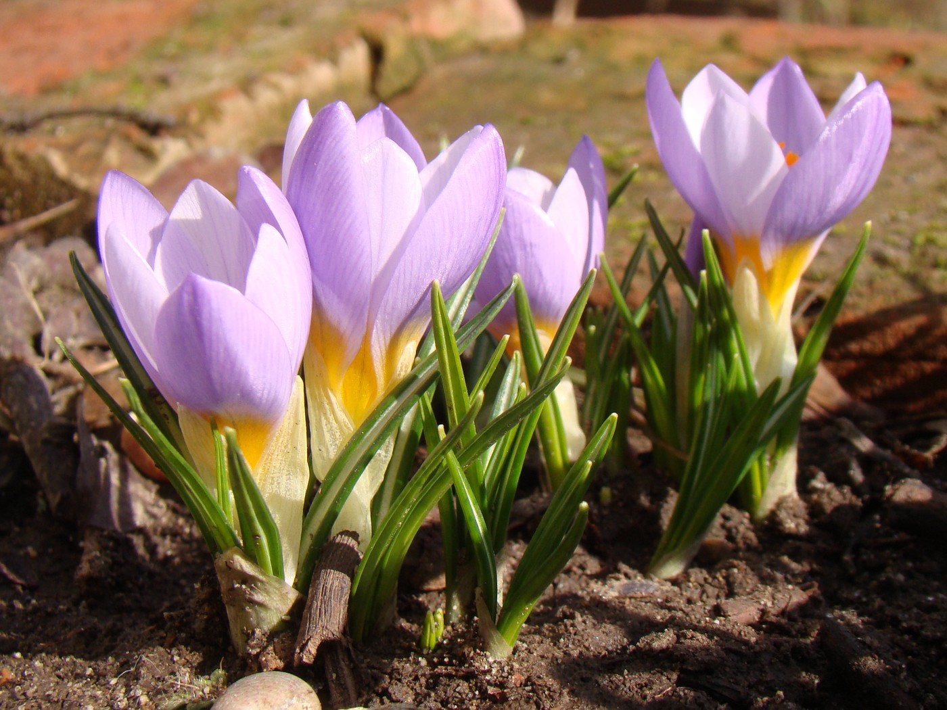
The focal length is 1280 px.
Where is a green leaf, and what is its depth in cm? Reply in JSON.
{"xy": [373, 441], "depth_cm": 16.1}
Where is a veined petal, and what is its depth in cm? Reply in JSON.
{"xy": [333, 228], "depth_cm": 15.5}
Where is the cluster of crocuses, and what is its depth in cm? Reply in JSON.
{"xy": [428, 230], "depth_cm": 15.3}
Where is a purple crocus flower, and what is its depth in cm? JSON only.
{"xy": [767, 194], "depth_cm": 18.3}
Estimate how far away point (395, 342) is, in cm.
16.5
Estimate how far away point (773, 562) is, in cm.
19.6
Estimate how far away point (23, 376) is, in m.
0.235
